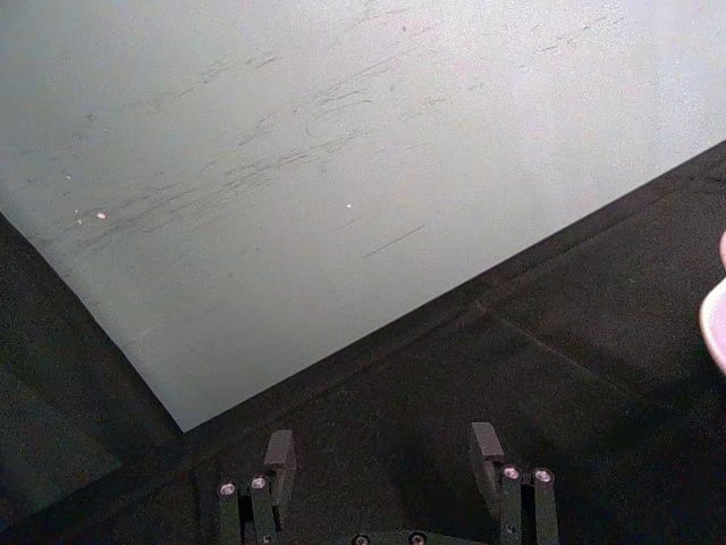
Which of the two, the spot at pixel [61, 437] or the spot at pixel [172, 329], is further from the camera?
the spot at pixel [172, 329]
